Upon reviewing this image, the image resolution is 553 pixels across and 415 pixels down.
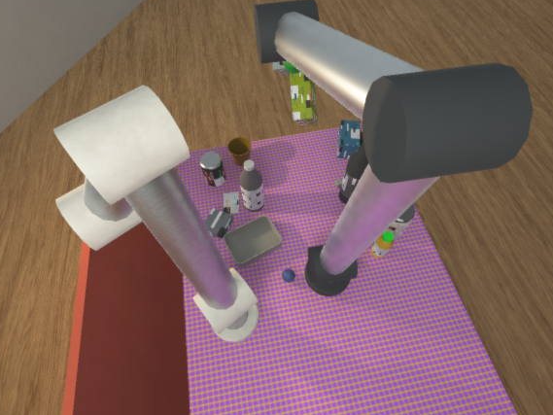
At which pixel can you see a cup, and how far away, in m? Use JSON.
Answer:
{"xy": [239, 149], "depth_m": 1.191}

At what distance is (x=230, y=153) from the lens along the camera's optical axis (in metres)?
1.12

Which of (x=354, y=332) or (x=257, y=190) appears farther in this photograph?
(x=257, y=190)

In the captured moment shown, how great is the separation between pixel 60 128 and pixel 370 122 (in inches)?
13.11

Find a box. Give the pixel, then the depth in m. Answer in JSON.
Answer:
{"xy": [348, 138], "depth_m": 1.147}

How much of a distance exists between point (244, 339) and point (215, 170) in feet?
1.74

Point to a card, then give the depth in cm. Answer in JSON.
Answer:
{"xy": [231, 202], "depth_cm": 110.0}

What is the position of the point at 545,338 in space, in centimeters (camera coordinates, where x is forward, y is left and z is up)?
(170.1, -141.7, -69.1)

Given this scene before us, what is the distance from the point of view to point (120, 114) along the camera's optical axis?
0.35 m

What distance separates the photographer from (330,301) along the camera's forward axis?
926 mm

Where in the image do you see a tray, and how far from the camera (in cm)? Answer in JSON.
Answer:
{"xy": [253, 241], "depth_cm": 102.2}

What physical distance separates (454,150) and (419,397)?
76.7 centimetres

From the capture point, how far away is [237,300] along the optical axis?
2.297 ft

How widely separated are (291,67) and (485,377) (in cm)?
92.0

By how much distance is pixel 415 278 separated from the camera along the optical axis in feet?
3.15

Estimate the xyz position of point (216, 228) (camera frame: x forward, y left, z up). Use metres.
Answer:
(1.018, 0.193, -0.068)

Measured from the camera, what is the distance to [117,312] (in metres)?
0.84

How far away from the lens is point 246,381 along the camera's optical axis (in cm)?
82.3

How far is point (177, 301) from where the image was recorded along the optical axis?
1.46m

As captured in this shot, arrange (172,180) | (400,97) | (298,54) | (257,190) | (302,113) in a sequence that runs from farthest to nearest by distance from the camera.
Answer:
(257,190)
(302,113)
(298,54)
(172,180)
(400,97)

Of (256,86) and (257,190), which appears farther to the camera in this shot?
(256,86)
